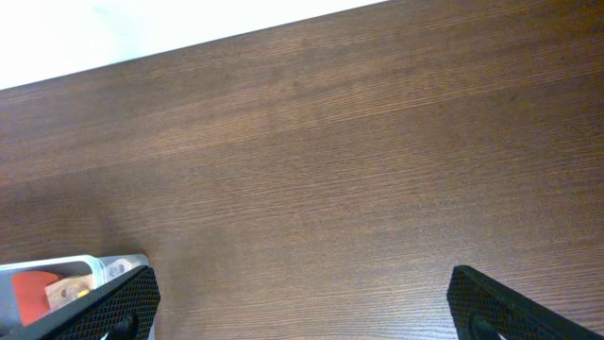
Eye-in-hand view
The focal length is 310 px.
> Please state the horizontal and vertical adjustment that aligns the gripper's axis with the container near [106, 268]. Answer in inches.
left: 8.2, down: 6.4
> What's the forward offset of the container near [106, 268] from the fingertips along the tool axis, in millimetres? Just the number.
180
